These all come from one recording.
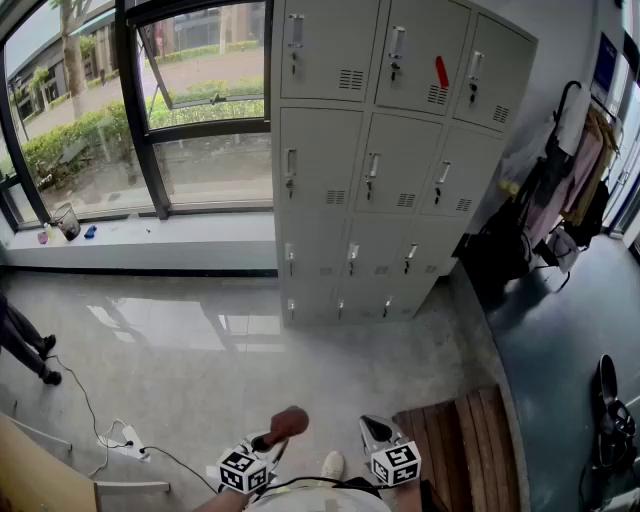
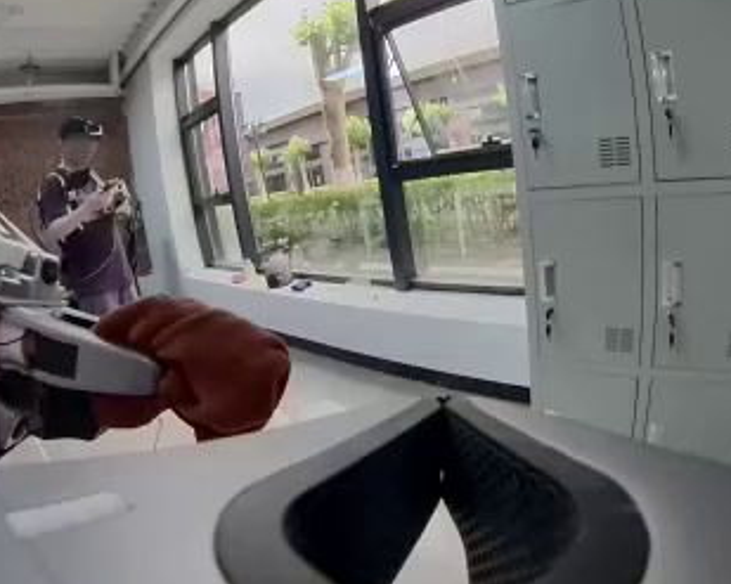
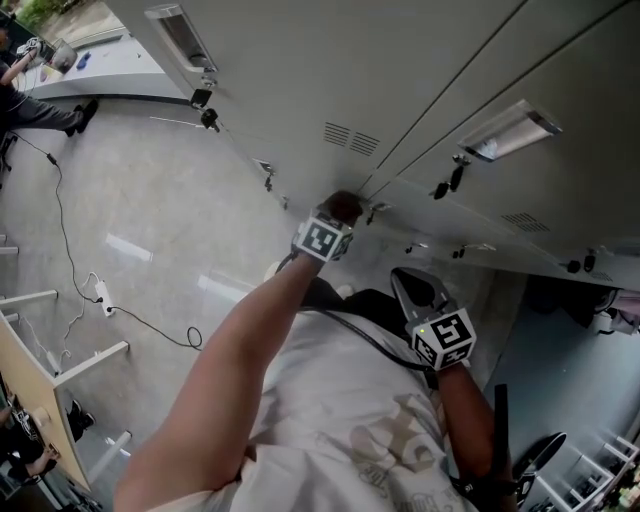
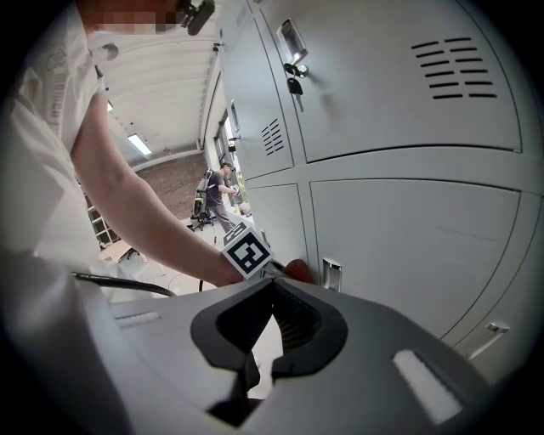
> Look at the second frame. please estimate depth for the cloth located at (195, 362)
8.3 inches.
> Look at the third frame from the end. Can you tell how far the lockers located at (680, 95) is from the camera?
17.5 inches.
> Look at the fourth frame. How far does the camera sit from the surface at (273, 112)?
8.2 inches.
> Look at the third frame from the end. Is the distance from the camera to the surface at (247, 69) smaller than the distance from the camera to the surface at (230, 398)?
Nope.
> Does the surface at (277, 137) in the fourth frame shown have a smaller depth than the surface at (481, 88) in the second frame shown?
Yep.
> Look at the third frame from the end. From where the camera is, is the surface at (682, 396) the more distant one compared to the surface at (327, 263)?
Nope.
